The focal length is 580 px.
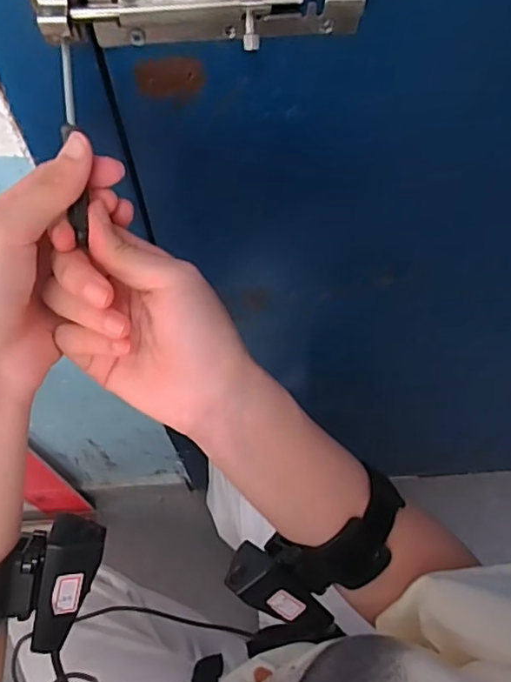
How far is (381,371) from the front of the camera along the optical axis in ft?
3.870

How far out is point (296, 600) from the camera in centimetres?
32.9

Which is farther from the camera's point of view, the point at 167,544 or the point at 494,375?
the point at 494,375

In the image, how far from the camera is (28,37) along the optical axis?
0.279 m

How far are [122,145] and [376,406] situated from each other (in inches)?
36.47

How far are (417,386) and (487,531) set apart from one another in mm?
334

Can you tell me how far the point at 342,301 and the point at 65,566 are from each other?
3.053ft

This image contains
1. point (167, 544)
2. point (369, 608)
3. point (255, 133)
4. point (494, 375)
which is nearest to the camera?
point (369, 608)

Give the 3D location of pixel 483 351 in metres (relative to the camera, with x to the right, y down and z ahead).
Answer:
(0.476, 0.023, 1.216)

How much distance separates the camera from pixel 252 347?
2.773 feet

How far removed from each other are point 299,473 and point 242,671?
281 millimetres

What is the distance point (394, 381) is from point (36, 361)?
0.998 metres

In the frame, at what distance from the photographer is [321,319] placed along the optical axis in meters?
1.144

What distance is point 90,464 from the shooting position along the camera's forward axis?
100.2cm

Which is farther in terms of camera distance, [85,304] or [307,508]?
[307,508]

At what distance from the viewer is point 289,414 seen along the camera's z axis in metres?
0.299

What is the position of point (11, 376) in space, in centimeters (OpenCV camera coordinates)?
(-11.2, 1.6, 26.0)

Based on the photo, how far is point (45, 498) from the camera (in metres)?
1.088

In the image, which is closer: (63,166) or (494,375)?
(63,166)

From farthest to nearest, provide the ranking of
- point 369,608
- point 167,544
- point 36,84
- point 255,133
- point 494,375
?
point 494,375 → point 167,544 → point 255,133 → point 369,608 → point 36,84

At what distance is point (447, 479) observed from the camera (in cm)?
120.2

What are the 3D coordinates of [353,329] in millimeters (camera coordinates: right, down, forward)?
(195, -21, 1158)

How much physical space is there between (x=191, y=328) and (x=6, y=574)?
154 millimetres
